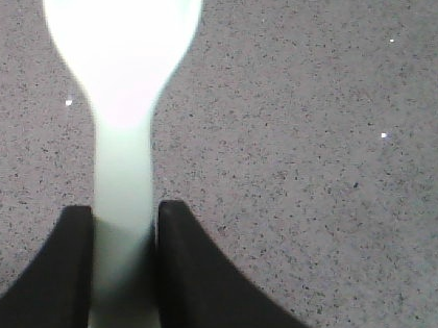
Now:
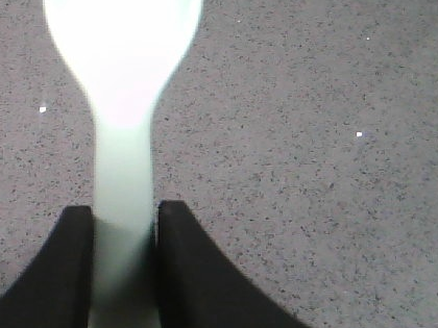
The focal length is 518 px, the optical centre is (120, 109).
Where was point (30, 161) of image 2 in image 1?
[57, 153]
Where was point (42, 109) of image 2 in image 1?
[68, 102]
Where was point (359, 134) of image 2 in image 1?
[383, 135]
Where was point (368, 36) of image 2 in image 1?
[393, 38]
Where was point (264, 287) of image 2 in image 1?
[288, 284]
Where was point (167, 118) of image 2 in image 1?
[191, 114]
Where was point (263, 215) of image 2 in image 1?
[287, 212]
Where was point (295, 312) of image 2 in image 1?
[319, 309]
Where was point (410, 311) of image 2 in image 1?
[433, 312]
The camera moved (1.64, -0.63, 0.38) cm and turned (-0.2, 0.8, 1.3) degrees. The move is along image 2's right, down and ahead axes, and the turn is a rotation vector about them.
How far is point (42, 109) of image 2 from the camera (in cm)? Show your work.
In image 1: (68, 102)
Lens distortion: small
Without the rotation = (68, 102) rotated by (0.2, -0.8, -1.3) degrees = (61, 101)
Disparity in x = 61 - 42 = 19 px
Pixels from centre = 61 - 120 = -59 px
Depth = (focal length × move right - pixels from centre × move ahead) / disparity = (518 × 1.64 - (-59) × 0.38) / 19 = (849.52 - (-22.42)) / 19 = 871.94 / 19 = 45.9 cm
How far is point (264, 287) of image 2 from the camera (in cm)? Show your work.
In image 1: (288, 284)
Lens distortion: small
Without the rotation = (288, 284) rotated by (0.2, -0.8, -1.3) degrees = (284, 277)
Disparity in x = 284 - 264 = 20 px
Pixels from centre = 284 - 120 = 164 px
Depth = (focal length × move right - pixels from centre × move ahead) / disparity = (518 × 1.64 - 164 × 0.38) / 20 = (849.52 - 62.32) / 20 = 787.2 / 20 = 39.4 cm
